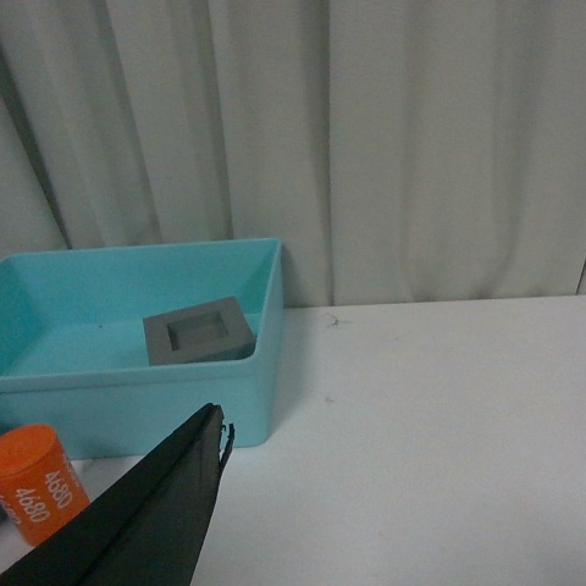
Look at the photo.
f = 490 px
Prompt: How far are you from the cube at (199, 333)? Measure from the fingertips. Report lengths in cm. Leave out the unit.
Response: 39

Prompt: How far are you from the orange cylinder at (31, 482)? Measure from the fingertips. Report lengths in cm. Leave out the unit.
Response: 33

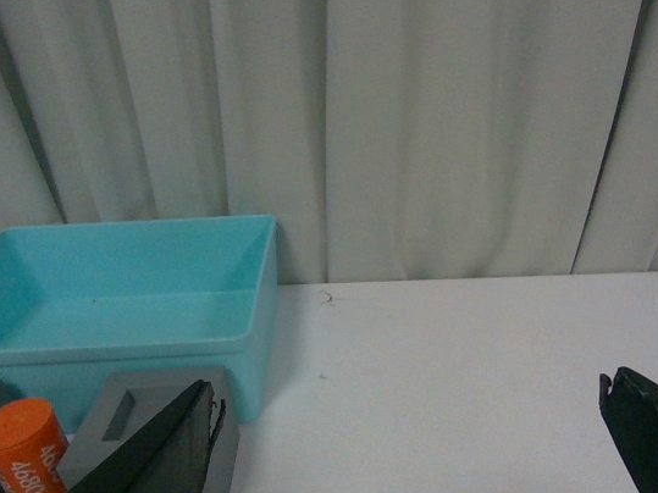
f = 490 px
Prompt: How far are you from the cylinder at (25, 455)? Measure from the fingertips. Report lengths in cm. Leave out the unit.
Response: 33

